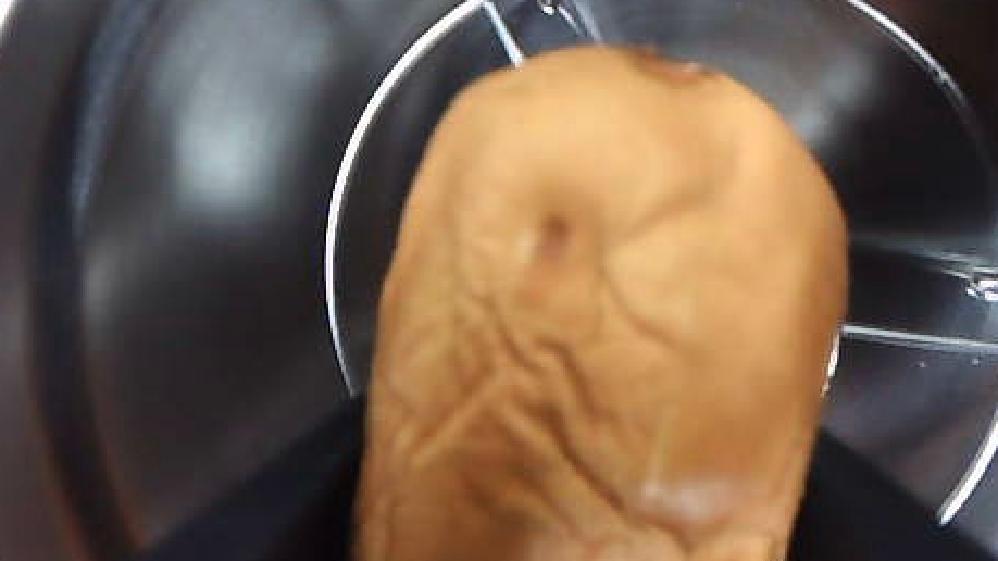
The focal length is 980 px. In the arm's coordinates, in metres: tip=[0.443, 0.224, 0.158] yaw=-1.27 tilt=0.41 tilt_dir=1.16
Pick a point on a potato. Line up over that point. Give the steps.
Potato: pixel (596, 388)
Spot straight below the gripper: (566, 425)
Error right in the picture ≈ 0.015 m
Error up in the picture ≈ 0.017 m
Picture right, in the arm's axes = (cos(yaw), sin(yaw)) = (cos(-1.27), sin(-1.27)) = (0.296, -0.955)
Picture up, in the arm's axes = (-sin(yaw), cos(yaw)) = (0.955, 0.296)
Move = error right × picture right + error up × picture up = 0.015 × (0.296, -0.955) + 0.017 × (0.955, 0.296) = (0.021, -0.009) m
Goal = tip + move = (0.443, 0.224) + (0.021, -0.009) = (0.464, 0.215) m
Length of the move = √(0.021² + (-0.009)²) = 0.023 m
Lined up before the move (within 0.02 m)? 0.023 ≥ 0.02, so no
